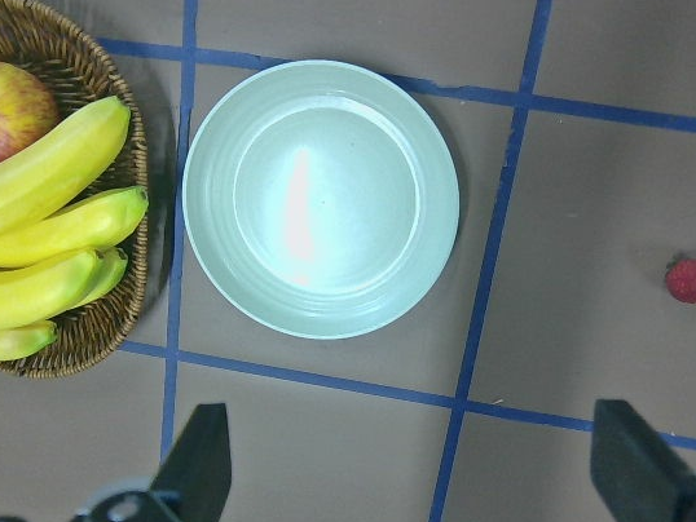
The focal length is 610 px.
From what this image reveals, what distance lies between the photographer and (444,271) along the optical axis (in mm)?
454

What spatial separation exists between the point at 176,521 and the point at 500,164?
372 mm

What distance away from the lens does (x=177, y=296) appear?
19.23 inches

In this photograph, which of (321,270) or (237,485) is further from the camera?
(237,485)

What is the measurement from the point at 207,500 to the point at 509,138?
0.356 m

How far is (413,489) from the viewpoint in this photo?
50.8 centimetres

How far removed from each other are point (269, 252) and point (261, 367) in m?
0.101

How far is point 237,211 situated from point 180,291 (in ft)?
0.285

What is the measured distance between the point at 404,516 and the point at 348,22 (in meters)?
0.399

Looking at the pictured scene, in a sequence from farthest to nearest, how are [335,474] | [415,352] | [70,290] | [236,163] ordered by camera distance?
[335,474]
[415,352]
[236,163]
[70,290]

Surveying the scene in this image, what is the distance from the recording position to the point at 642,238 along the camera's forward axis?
0.428 meters

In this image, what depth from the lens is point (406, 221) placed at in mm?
439

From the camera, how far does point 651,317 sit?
44.3 centimetres

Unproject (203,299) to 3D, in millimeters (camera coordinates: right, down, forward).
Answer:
(-115, 30, 486)

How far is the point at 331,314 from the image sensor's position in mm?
457

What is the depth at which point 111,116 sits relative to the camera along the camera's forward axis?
39.7 centimetres

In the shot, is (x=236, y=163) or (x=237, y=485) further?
(x=237, y=485)

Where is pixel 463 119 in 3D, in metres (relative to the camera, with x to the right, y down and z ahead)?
(0.081, -0.099, 0.423)

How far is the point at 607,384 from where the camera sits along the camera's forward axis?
0.461m

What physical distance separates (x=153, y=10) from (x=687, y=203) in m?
0.400

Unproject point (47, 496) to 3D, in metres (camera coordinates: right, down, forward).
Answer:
(-0.276, 0.217, 0.561)

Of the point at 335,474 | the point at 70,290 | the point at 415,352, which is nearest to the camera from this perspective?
the point at 70,290

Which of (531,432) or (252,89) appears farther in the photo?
(531,432)
